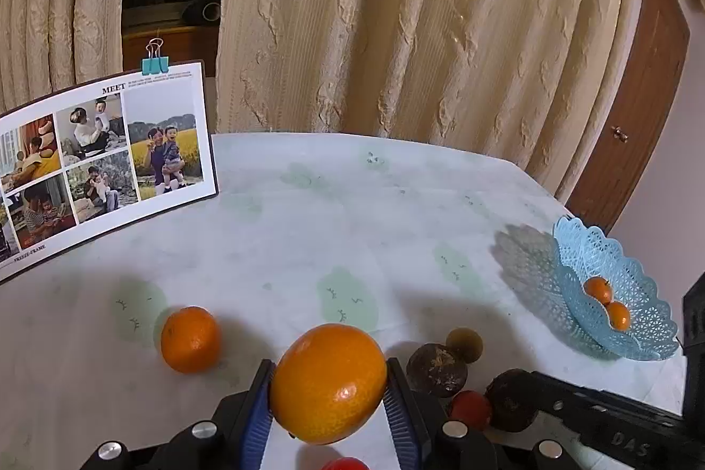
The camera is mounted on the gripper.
deeper of the blue lattice basket and the orange fruit seen at (328, 385):
The blue lattice basket
the orange fruit seen at (328, 385) est. width:
3 centimetres
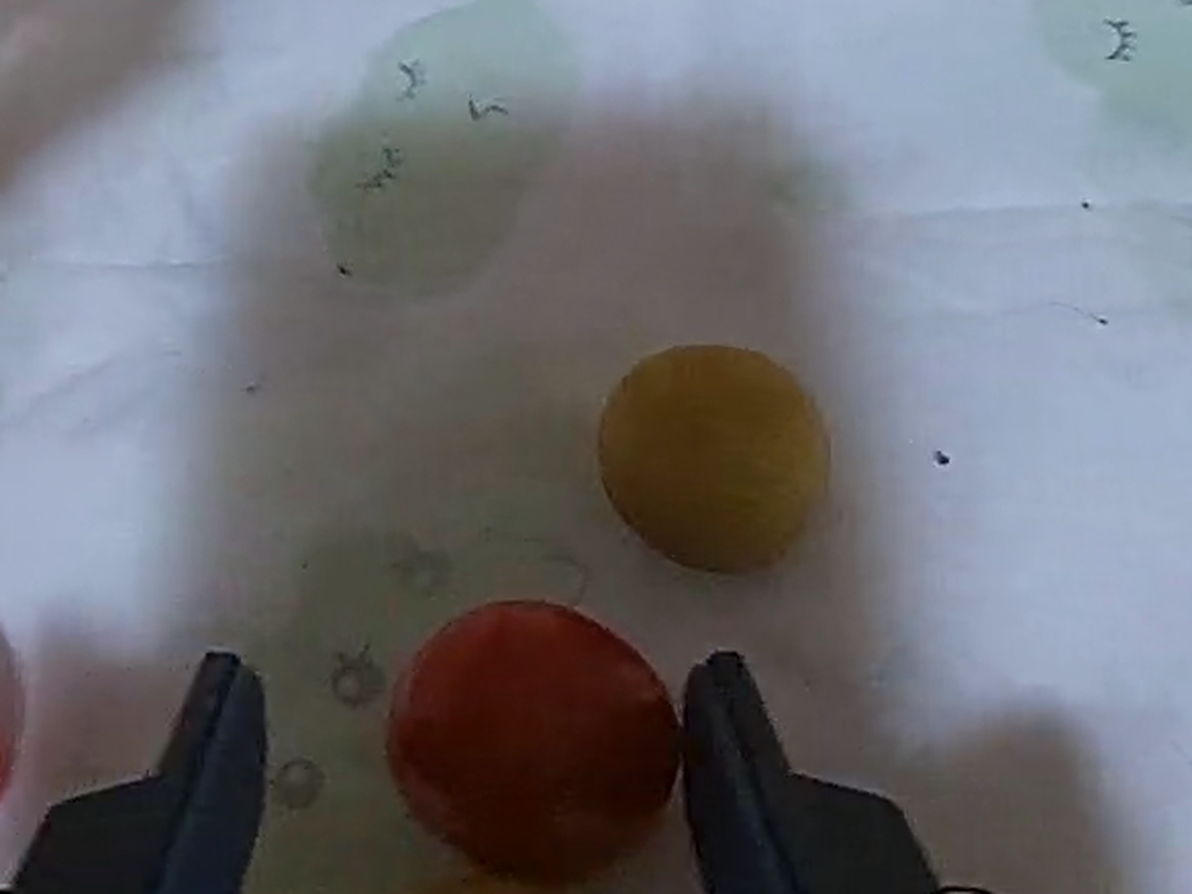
the small red tomato seen at (527, 729) est. width:
3 centimetres
